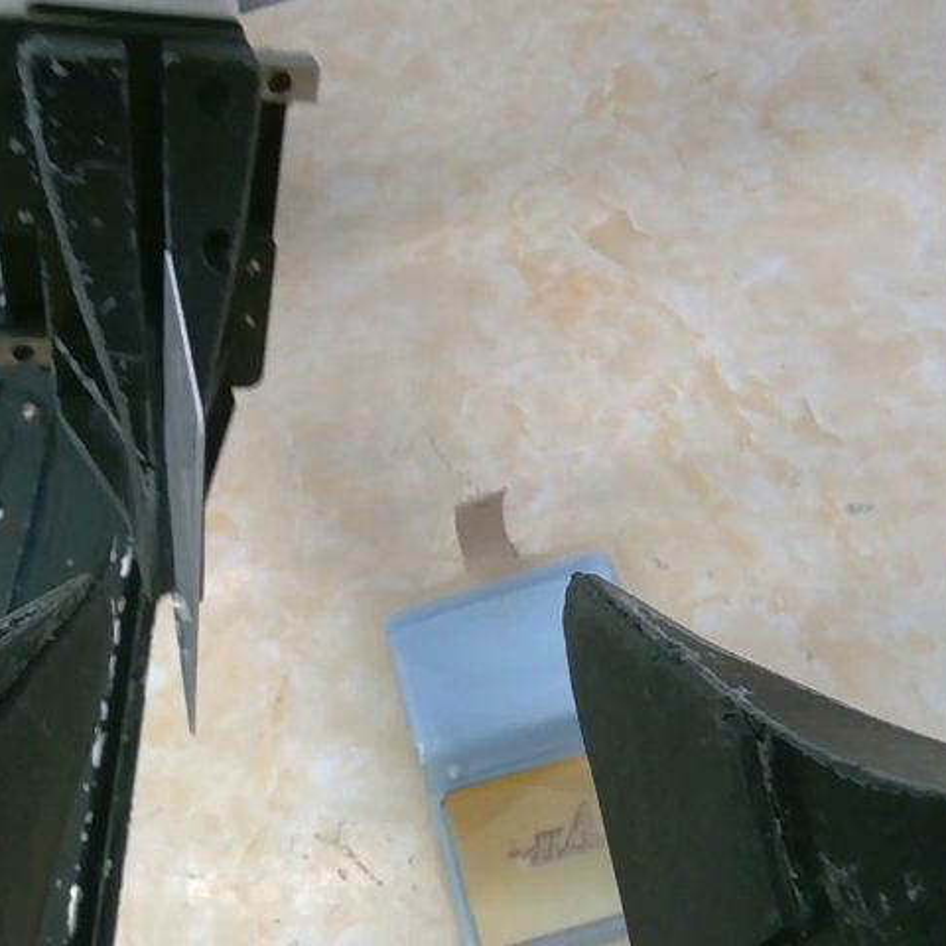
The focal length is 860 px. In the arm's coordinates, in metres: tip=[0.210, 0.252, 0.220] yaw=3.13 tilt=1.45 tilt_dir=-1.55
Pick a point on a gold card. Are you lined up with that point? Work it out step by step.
Gold card: pixel (523, 818)
Going straight down, the gripper lands at: (471, 824)
Error right in the picture ≈ 0.019 m
Error up in the picture ≈ 0.001 m
Picture right, in the arm's axes = (cos(yaw), sin(yaw)) = (cos(3.13), sin(3.13)) = (-1.000, 0.012)
Picture up, in the arm's axes = (-sin(yaw), cos(yaw)) = (-0.012, -1.000)
Move = error right × picture right + error up × picture up = 0.019 × (-1.000, 0.012) + 0.001 × (-0.012, -1.000) = (-0.019, -0.001) m
Target = tip + move = (0.210, 0.252) + (-0.019, -0.001) = (0.191, 0.251) m
Length of the move = √((-0.019)² + (-0.001)²) = 0.019 m
Lined up (within 0.02 m)? 0.019 < 0.02, so yes
